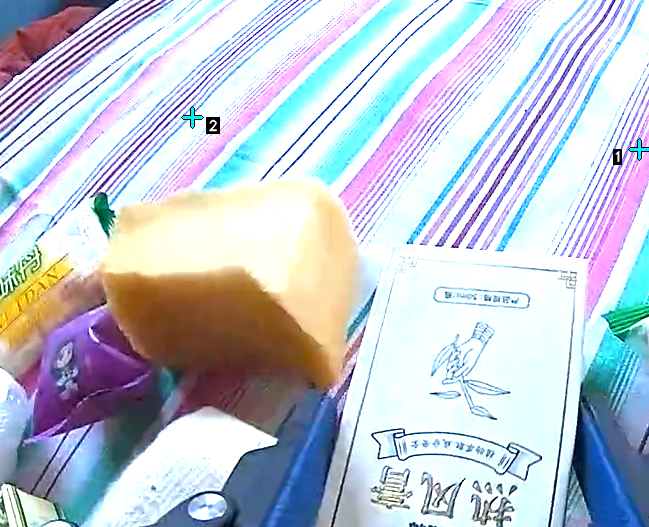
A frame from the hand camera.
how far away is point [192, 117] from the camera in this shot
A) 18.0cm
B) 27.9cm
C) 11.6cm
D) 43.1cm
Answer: B
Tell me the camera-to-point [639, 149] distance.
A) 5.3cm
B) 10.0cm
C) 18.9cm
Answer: C
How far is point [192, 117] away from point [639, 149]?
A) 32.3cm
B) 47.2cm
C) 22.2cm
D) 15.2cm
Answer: C
